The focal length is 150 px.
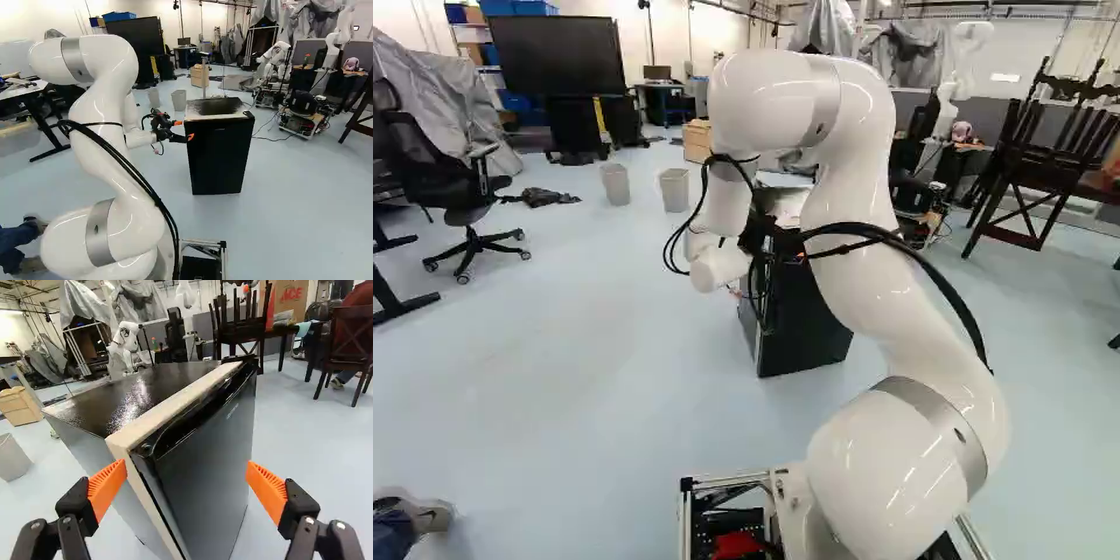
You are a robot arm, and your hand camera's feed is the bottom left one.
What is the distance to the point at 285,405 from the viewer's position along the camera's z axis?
176.0cm

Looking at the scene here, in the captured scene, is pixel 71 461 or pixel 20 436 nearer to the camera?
pixel 71 461

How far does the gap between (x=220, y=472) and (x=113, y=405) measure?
0.900 ft

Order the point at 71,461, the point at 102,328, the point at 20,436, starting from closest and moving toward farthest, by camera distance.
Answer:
1. the point at 71,461
2. the point at 20,436
3. the point at 102,328

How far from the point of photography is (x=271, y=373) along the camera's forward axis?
9.319 ft

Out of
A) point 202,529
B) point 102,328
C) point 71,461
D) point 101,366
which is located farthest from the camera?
point 101,366

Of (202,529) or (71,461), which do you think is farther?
(71,461)

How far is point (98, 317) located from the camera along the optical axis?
4220mm

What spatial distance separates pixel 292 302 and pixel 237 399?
2594 millimetres

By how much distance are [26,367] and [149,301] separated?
6.003 m

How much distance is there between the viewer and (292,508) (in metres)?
0.104

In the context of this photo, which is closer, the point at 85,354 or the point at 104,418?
the point at 104,418

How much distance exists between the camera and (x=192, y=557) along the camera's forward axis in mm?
305

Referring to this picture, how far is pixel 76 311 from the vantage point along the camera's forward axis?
405.7 cm

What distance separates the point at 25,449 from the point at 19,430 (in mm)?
971

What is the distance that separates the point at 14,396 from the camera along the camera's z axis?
7.562 feet

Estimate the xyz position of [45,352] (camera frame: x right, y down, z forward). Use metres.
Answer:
(-5.742, -2.730, 6.276)

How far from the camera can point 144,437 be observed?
0.198 metres

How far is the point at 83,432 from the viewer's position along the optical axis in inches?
9.64

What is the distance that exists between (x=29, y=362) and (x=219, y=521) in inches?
343.44

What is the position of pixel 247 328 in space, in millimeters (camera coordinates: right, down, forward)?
(713, -1060, 1815)

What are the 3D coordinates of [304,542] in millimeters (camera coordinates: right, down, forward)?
(71, 74, 83)

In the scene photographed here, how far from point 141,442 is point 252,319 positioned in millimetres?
2216
